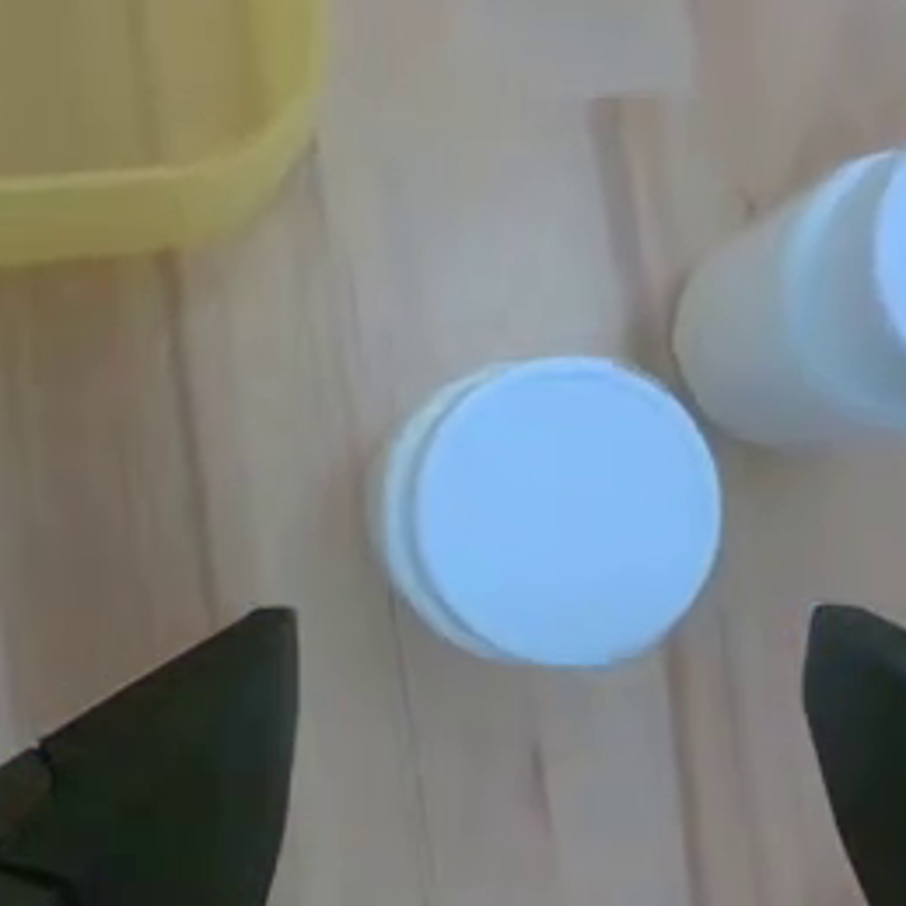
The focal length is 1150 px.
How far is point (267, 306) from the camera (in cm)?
19.5
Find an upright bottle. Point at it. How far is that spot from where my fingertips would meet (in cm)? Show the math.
Where the fingertips would meet: at (562, 651), depth ≈ 10.9 cm
Upright bottle: at (550, 505), depth ≈ 12.8 cm
Forward = object depth - fingertip depth = 12.8 - 10.9 = 1.9 cm
Right of the fingertips ≈ 0.1 cm
Down from the fingertips ≈ -1.3 cm
Total distance = sqrt(forward^2 + right^2 + down^2) = sqrt(1.9^2 + 0.1^2 + (-1.3)^2) = 2.3 cm
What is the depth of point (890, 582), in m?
0.206
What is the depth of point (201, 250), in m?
0.194
